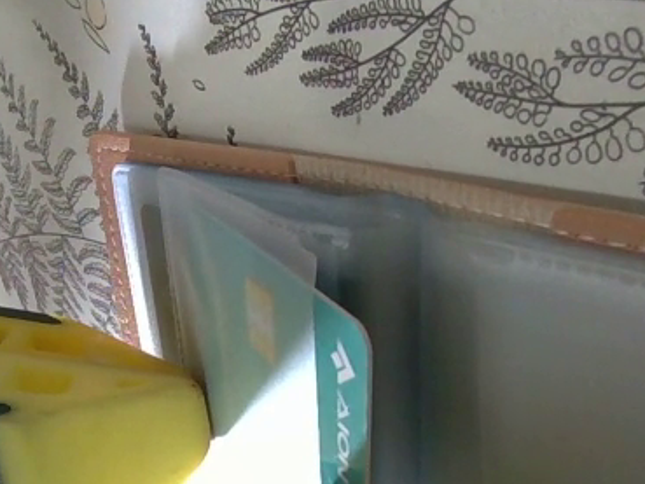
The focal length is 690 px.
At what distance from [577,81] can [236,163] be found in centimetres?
6.0

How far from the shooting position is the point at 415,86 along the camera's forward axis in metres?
0.087

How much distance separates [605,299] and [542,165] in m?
0.017

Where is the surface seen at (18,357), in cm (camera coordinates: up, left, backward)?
(-2.0, 5.2, -11.6)

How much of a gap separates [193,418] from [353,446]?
49mm

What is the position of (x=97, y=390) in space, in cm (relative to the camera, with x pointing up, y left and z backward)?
(-2.4, 3.7, -11.1)

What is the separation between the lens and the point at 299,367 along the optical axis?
3.78 inches

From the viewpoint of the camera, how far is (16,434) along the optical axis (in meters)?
0.095

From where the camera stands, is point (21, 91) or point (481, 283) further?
point (21, 91)

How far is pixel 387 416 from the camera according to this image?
3.78 inches

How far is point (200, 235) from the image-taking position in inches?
4.42

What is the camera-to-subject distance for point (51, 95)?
0.525 ft

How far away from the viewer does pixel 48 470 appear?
9.9 centimetres

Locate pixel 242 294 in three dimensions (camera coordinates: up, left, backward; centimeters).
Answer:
(-0.8, 1.2, -10.4)

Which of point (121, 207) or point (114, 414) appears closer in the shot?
point (114, 414)

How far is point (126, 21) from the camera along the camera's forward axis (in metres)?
0.129

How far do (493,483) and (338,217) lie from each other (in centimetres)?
4.2

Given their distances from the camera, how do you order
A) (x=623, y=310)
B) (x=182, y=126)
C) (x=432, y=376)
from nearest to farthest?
(x=623, y=310) < (x=432, y=376) < (x=182, y=126)

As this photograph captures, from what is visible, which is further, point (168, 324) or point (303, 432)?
point (168, 324)

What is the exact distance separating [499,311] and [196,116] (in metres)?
0.066

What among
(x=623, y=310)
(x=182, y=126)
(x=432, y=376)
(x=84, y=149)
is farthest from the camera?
(x=84, y=149)

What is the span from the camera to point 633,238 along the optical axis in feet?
0.232

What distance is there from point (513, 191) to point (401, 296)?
21mm
